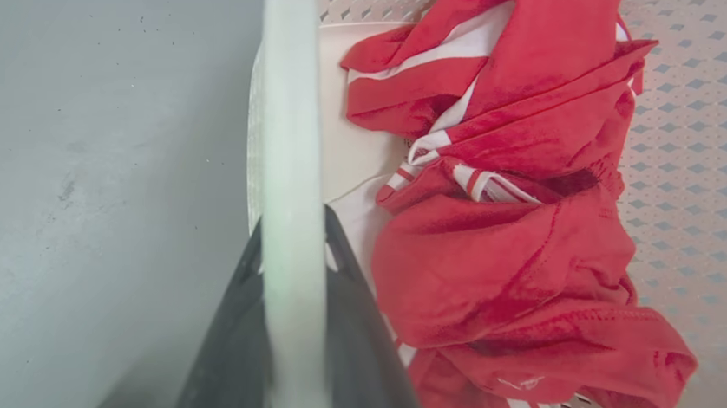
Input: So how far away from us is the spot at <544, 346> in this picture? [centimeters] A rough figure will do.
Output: 23
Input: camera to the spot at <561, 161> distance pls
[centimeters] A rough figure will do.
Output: 25
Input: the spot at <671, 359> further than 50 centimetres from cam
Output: No
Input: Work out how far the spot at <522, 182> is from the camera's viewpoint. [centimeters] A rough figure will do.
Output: 25
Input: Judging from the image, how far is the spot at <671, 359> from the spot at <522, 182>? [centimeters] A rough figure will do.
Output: 11
